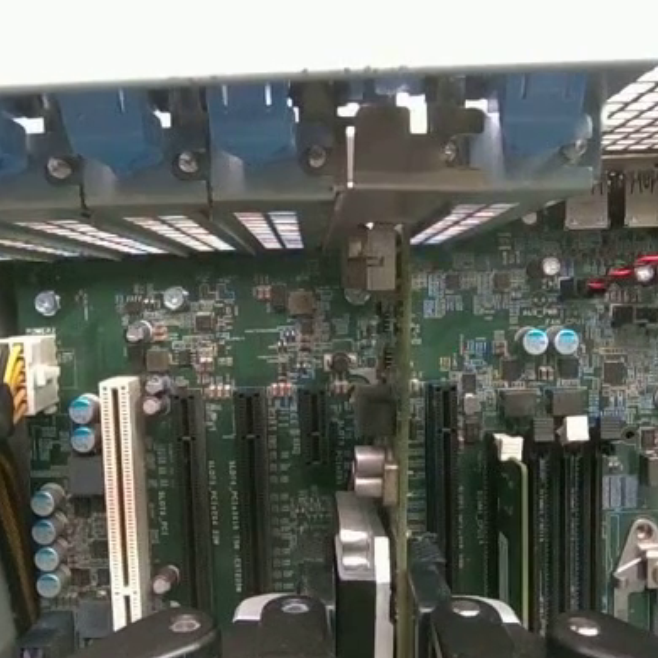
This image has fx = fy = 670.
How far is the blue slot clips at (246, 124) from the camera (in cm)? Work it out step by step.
Physical span ≈ 1.2 cm
Edge pixels: (211, 124), (296, 124)
Span in the image = 296 - 211 = 85 px
Depth = focal length * physical span / span in the image = 670 * 1.2 / 85 = 9.5 cm
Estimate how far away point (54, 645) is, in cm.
20.8
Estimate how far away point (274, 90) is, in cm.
9.1
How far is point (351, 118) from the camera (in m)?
0.105
